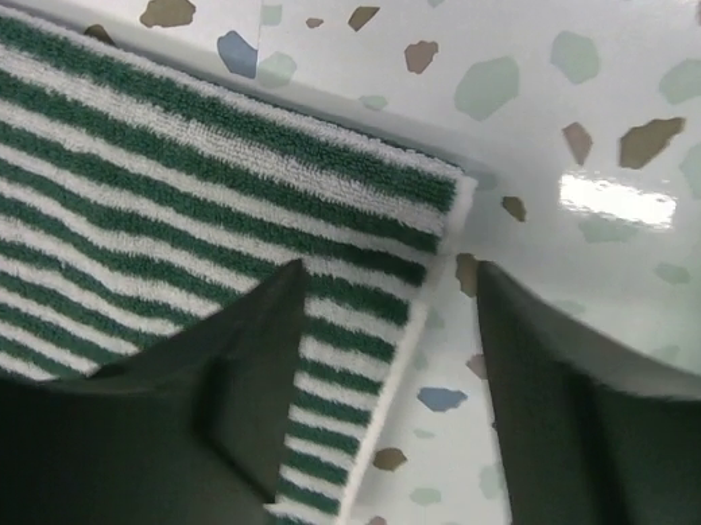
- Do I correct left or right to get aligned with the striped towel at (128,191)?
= left
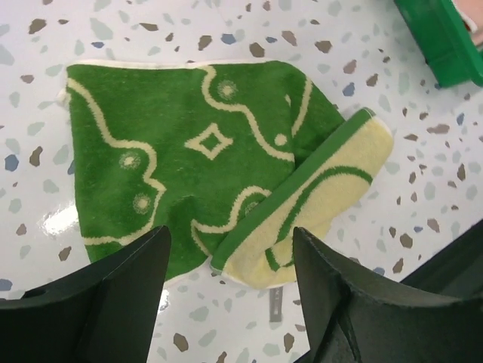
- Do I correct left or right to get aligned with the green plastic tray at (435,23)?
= right
